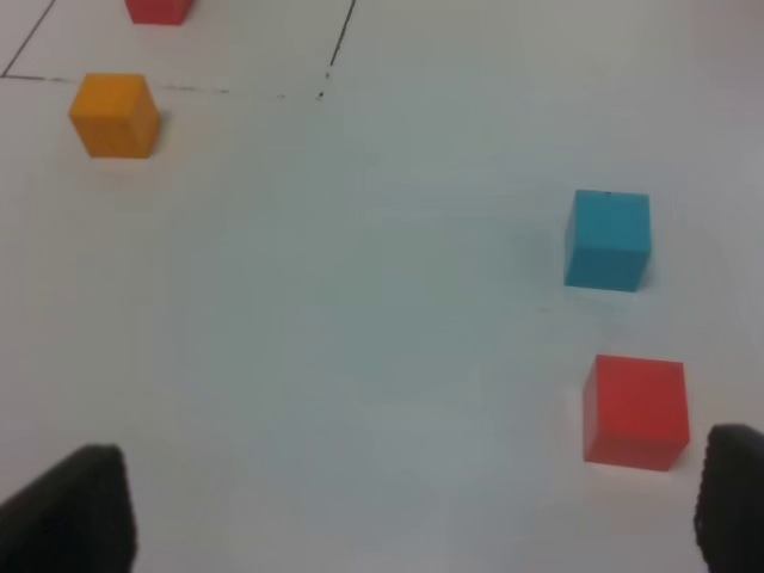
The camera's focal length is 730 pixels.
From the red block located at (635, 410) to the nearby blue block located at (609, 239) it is 10.2 cm.
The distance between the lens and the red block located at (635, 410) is 33.8 cm.
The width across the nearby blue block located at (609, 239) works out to 4.4 cm.
